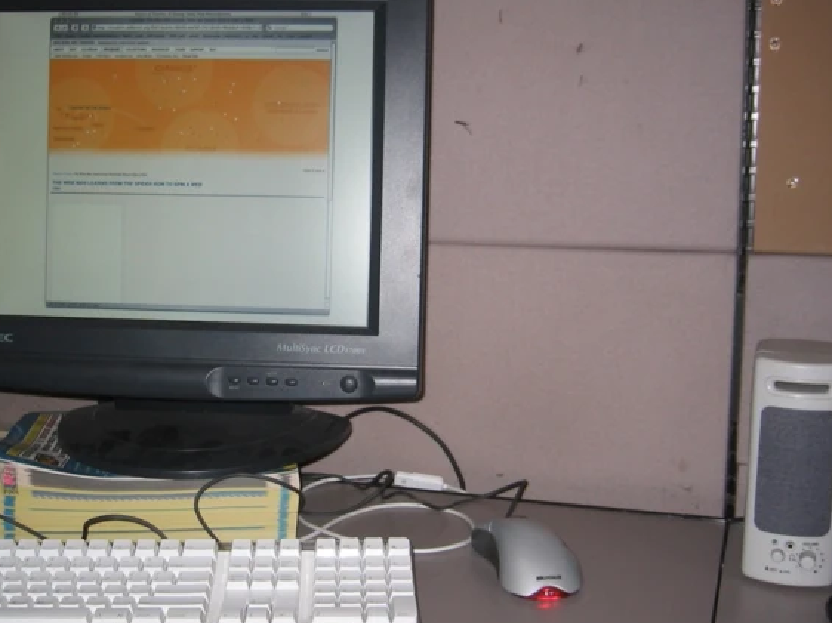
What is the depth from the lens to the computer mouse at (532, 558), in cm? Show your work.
Opposite edges: (476, 552), (573, 553)
Actual span parallel to the image plane ≈ 7.4 cm
Span in pixels = √((573 − 476)² + (553 − 552)²) = 97 px
Focal length ≈ 890 px
Distance from the camera = focal length × actual span / span in pixels = 890 × 7.4 / 97 = 67.9 cm
